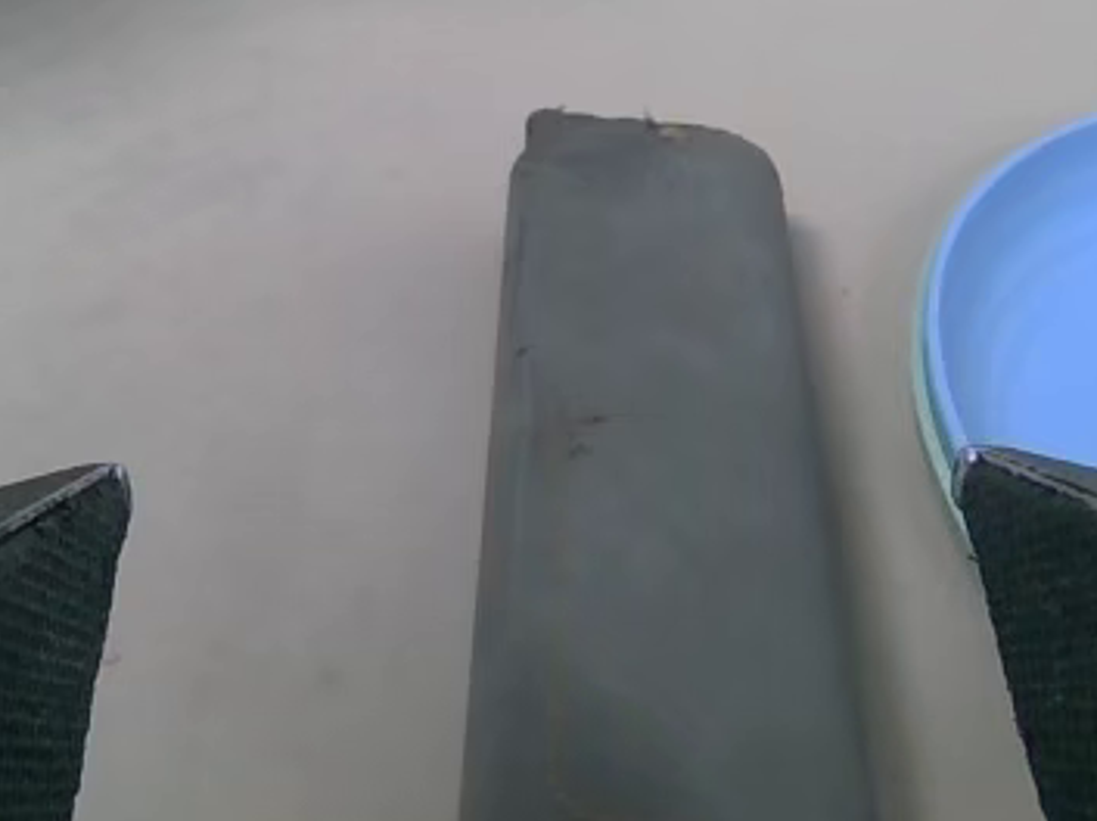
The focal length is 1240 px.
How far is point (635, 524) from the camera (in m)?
0.210
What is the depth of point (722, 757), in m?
0.183
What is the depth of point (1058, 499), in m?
0.087
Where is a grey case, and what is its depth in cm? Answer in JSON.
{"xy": [669, 785], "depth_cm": 18.0}
